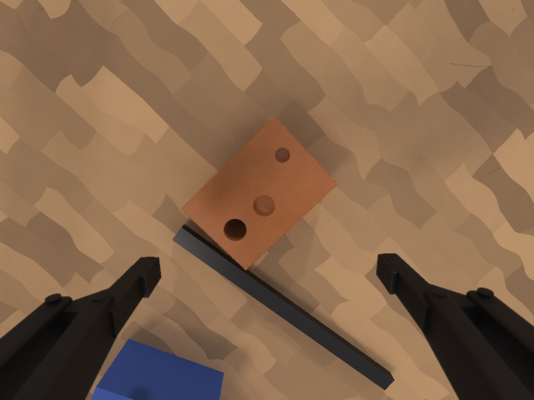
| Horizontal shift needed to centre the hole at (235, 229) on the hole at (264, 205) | 2 centimetres |
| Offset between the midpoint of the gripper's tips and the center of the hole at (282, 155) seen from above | 5 centimetres |
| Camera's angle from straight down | 11 deg |
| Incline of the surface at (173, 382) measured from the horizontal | 90 deg |
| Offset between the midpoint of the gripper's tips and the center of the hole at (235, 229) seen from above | 2 centimetres |
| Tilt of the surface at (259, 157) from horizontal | 0 deg |
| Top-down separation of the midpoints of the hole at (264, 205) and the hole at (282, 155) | 3 centimetres |
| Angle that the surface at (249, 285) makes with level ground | 0 deg |
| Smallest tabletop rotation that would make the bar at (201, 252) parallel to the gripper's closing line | 39 deg |
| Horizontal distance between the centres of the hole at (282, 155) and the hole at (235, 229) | 5 centimetres |
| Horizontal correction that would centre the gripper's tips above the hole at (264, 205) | 2 centimetres |
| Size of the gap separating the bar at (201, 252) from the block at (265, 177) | 1 centimetre |
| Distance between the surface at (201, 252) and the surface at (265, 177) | 7 centimetres |
